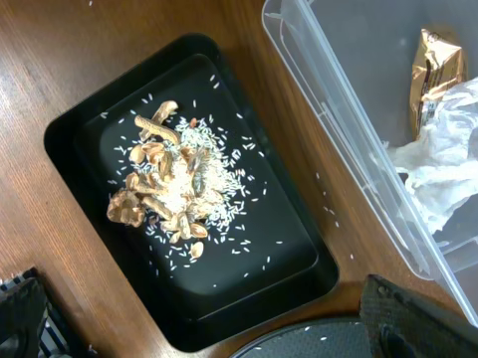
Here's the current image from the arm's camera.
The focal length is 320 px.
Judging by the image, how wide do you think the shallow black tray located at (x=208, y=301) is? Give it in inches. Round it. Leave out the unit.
8
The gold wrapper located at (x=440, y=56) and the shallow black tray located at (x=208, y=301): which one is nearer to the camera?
gold wrapper
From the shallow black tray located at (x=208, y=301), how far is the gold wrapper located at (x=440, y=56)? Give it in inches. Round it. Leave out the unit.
13
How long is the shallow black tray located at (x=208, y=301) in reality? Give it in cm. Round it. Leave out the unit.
28
